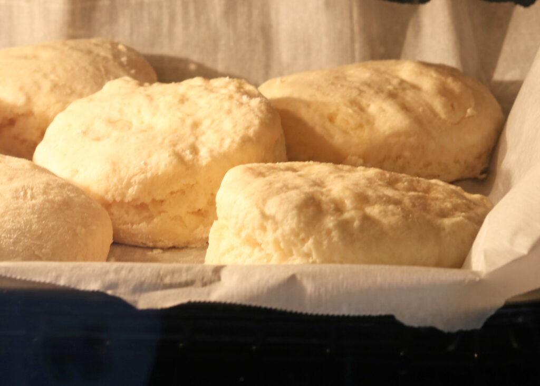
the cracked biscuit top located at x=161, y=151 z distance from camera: 24.9 cm
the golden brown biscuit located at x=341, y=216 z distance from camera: 20.5 cm
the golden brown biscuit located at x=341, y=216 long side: 6.5 cm
